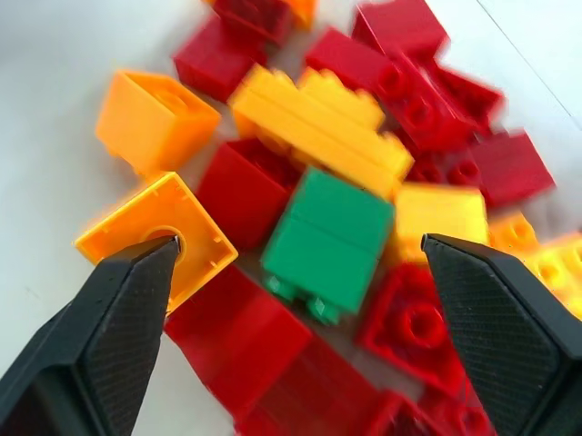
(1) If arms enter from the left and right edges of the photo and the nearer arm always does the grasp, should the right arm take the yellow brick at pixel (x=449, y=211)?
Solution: Yes.
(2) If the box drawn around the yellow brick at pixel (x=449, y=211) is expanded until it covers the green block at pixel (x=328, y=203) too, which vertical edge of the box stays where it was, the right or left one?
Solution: Right.
